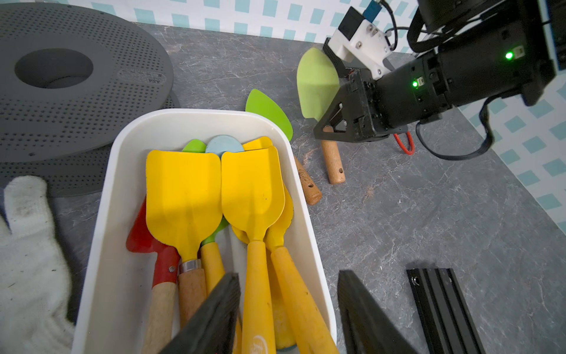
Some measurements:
- Seen from the camera, does reaching the grey perforated disc near (77, 117) from its left put the hand between the black rail near (441, 306) and the grey perforated disc near (77, 117)?
- No.
- With x increasing rightward in the image, would sorting the list [the red shovel near (140, 233), the black rail near (441, 306)] by ascending x leave it unchanged?
- Yes.
- After a horizontal flip of this photo, the red shovel near (140, 233) would be on which side of the gripper: right or left?
- Right.
